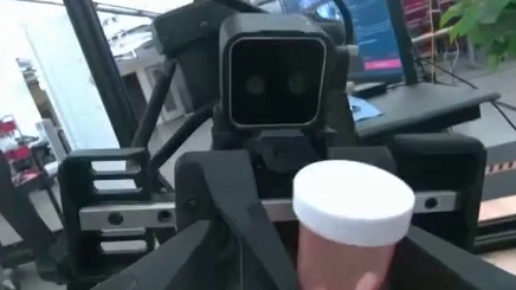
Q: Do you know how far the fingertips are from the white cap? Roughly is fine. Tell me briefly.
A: Distance from the fingertips to the white cap: 3 cm.
